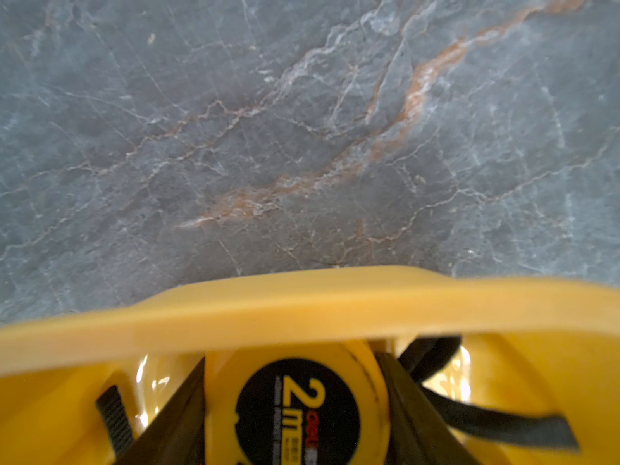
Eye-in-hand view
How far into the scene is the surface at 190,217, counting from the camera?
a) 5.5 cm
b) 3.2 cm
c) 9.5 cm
c
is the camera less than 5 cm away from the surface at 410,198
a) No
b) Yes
a
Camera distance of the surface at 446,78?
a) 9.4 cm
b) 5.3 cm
a
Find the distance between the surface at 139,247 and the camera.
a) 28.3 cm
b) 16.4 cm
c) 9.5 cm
c
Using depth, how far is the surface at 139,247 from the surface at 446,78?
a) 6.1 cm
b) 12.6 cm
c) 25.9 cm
b
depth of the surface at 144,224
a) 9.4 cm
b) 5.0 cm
a
